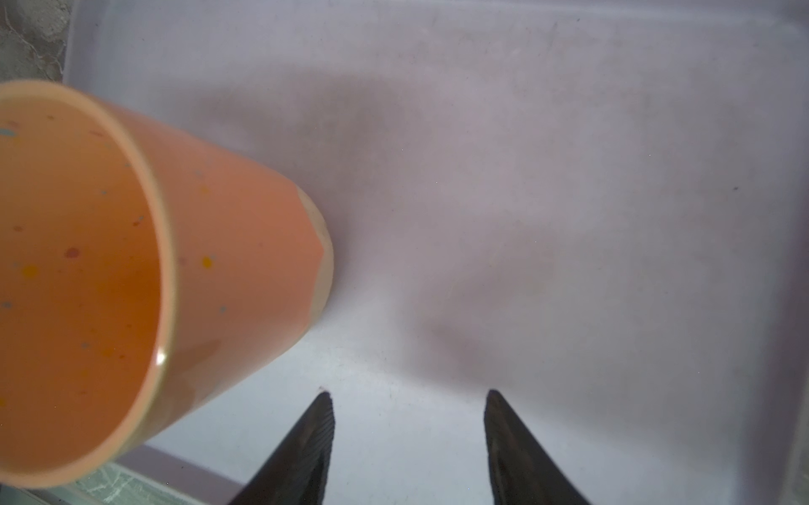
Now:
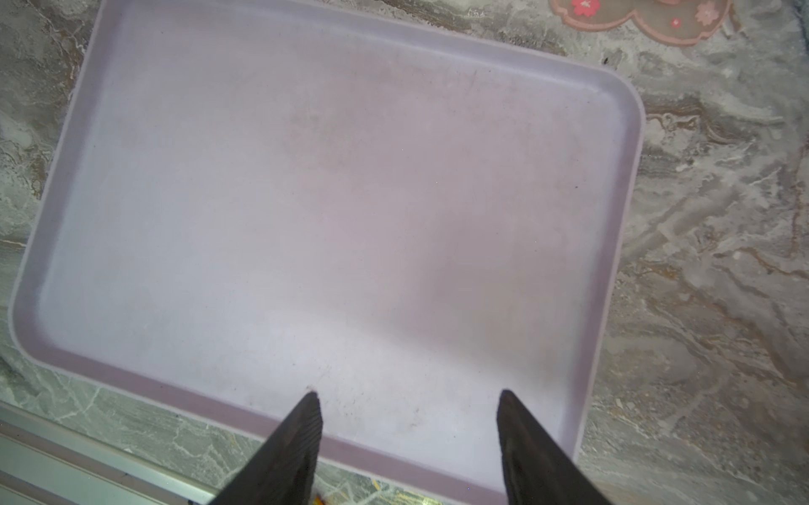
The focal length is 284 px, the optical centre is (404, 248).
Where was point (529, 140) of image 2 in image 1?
[650, 121]
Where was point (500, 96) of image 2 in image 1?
[597, 56]
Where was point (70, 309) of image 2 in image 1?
hidden
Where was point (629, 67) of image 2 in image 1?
out of view
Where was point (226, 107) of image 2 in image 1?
[222, 124]
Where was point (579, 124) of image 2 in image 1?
[741, 83]
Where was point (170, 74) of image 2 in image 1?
[156, 91]
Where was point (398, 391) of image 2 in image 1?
[464, 489]
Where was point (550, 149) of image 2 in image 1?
[687, 130]
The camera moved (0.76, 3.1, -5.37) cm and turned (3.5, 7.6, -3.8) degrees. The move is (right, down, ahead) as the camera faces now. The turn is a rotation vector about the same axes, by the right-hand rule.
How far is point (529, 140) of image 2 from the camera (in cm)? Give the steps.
In image 1: (650, 121)
Lens distortion: small, but non-square pixels can throw off triangulation
Estimated depth ≈ 19.3 cm
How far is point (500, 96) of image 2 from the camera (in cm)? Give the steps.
In image 1: (597, 56)
Lens distortion: small, but non-square pixels can throw off triangulation
Estimated depth ≈ 19.5 cm
